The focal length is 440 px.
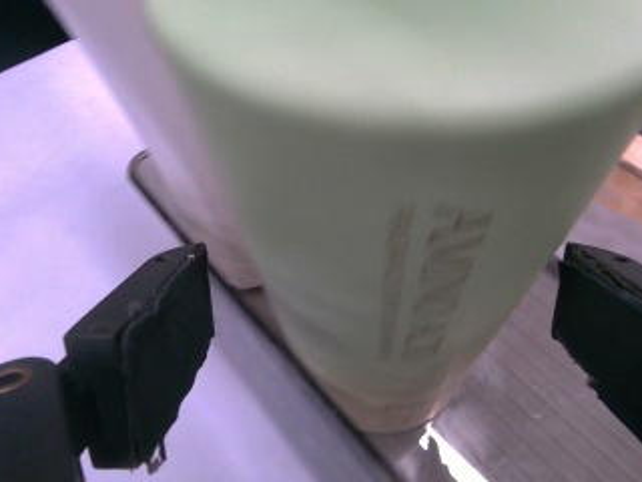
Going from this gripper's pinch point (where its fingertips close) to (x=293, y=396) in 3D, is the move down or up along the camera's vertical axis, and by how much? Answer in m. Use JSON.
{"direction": "down", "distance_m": 0.067}

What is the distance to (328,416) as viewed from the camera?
201 millimetres

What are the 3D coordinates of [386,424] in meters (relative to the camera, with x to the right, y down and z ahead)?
(0.027, 0.076, 0.179)

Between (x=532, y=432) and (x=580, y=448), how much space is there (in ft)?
0.066

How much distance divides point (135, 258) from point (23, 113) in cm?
17.7

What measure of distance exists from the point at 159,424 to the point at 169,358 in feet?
0.036

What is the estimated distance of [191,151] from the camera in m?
0.147

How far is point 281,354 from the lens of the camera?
0.220m

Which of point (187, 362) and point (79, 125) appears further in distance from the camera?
point (79, 125)

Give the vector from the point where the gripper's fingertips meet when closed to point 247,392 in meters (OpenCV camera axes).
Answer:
(-0.050, 0.066, 0.100)

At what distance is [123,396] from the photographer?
0.218ft

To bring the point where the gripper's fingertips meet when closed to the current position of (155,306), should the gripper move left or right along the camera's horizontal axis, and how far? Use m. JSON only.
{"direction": "left", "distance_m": 0.042}

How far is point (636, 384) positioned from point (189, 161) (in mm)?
138

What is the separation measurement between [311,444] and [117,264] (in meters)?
0.152

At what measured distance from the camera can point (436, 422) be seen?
7.66 inches

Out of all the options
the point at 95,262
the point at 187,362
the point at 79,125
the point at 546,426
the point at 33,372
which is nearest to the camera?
the point at 33,372

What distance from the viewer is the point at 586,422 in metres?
0.187

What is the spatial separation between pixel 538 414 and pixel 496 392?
20 mm

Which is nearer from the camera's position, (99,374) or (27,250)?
(99,374)

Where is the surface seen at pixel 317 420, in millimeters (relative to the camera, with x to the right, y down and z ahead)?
(-1, 83, 201)

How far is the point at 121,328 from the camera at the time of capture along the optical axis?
66mm

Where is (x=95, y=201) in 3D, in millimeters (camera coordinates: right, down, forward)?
(-144, -25, 286)

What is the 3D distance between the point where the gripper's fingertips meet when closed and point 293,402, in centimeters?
12.1

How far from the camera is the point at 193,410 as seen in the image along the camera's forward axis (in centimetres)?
21.0

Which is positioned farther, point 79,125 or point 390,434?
point 79,125

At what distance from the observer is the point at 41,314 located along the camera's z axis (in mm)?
246

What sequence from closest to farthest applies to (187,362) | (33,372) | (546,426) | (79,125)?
(33,372), (187,362), (546,426), (79,125)
